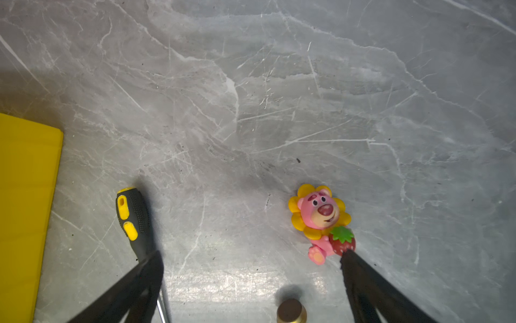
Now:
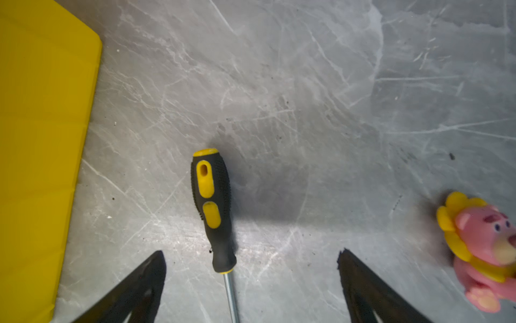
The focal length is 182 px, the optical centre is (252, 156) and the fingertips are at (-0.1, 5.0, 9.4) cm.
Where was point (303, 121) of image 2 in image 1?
[194, 156]
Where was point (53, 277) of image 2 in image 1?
[30, 303]
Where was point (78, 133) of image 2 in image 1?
[47, 193]
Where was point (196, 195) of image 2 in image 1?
[119, 219]
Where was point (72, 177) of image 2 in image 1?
[44, 224]
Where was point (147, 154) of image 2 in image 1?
[94, 198]
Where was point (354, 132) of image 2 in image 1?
[229, 157]
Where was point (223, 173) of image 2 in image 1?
[137, 202]
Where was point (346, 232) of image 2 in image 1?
[236, 228]
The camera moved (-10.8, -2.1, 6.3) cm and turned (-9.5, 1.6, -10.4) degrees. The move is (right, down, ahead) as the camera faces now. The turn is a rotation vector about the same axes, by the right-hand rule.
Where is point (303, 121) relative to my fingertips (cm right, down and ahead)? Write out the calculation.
Same point in image 1: (194, 156)
Lens distortion: small
Without the rotation = (194, 156) rotated by (9.5, -1.6, 10.4) degrees = (191, 114)
Parallax in x = 191 - 303 = -112 px
Pixels from centre = 191 - 252 = -61 px
Depth = (focal length · move right - pixels from centre · move ahead) / parallax = (182 · (-10.8) - (-61) · 6.3) / (-112) = (-1965.6 - (-384.3)) / (-112) = -1581.3 / (-112) = 14.1 cm
Right of the camera ≈ 3.9 cm
Down from the camera ≈ -2.6 cm
Offset = (right, down, depth) - fingertips = (3.9, -2.6, 14.1) - (-0.1, 5.0, 9.4) = (4.0, -7.6, 4.7) cm
Would closing now pinch that exact spot? no
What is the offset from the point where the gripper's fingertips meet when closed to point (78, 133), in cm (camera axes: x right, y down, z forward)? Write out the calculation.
Same point in image 1: (47, 193)
Lens distortion: small
Without the rotation = (47, 193) rotated by (9.5, -1.6, 10.4) degrees = (35, 124)
Parallax in x = 35 - 78 = -43 px
Pixels from centre = 35 - 252 = -217 px
Depth = (focal length · move right - pixels from centre · move ahead) / parallax = (182 · (-10.8) - (-217) · 6.3) / (-43) = (-1965.6 - (-1367.1)) / (-43) = -598.5 / (-43) = 13.9 cm
Right of the camera = (x - centre x) · depth / focal length = (78 - 252) · 13.9 / 182 = -13.3 cm
Down from the camera = (y - centre y) · depth / focal length = (133 - 156) · 13.9 / 182 = -1.8 cm
Offset = (right, down, depth) - fingertips = (-13.3, -1.8, 13.9) - (-0.1, 5.0, 9.4) = (-13.2, -6.8, 4.5) cm
Would closing now pinch that exact spot? no
